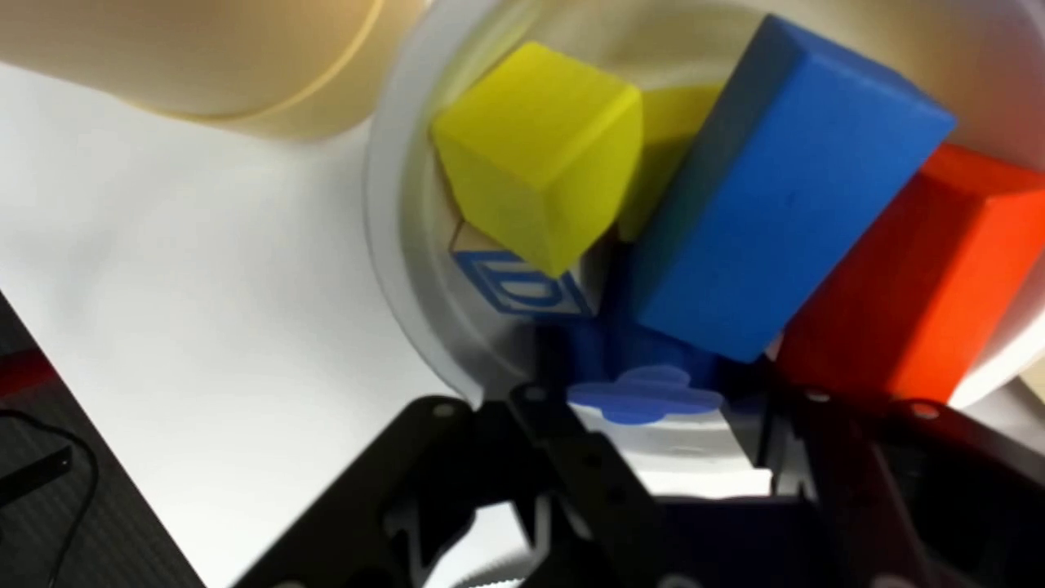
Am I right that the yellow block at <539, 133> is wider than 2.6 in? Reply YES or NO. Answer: NO
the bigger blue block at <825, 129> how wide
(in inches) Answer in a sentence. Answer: Edge to edge, the bigger blue block at <825, 129> spans 1.4 in.
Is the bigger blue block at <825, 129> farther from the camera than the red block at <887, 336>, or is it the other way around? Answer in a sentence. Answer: Of the bigger blue block at <825, 129> and the red block at <887, 336>, the one farther from the camera is the red block.
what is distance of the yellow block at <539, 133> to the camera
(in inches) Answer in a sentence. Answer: The yellow block at <539, 133> lies at roughly 4.7 in from the camera.
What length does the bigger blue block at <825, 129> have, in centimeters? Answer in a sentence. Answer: The real-world length of the bigger blue block at <825, 129> comes to approximately 6.3 cm.
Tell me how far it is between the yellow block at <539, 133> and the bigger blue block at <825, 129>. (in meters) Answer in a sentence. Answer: A string stretched from the yellow block at <539, 133> to the bigger blue block at <825, 129> would measure 0.052 m.
